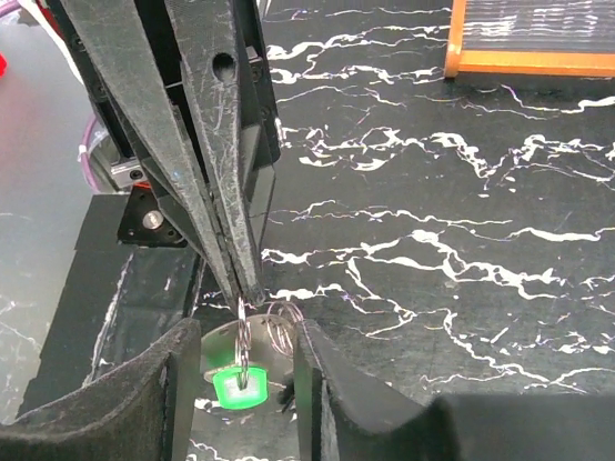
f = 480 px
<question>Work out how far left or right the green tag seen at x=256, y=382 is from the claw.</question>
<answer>3 mm to the right</answer>
